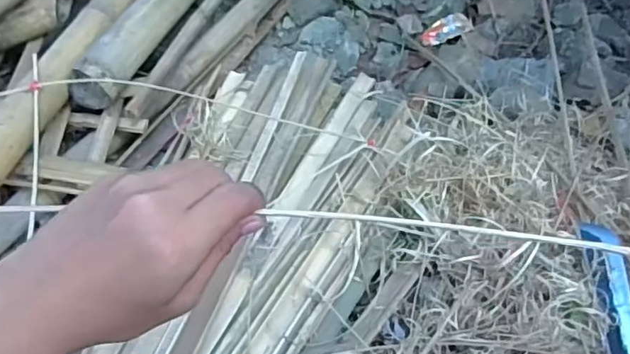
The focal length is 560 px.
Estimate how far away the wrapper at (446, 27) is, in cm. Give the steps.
Edge pixels: (419, 41), (470, 19)
True size ≈ 11.5 cm
Size in pixels = sqrt((470 - 419)^2 + (41 - 19)^2) = 56 px
Depth = focal length * true size / size in pixels = 560 * 11.5 / 56 = 115.0 cm
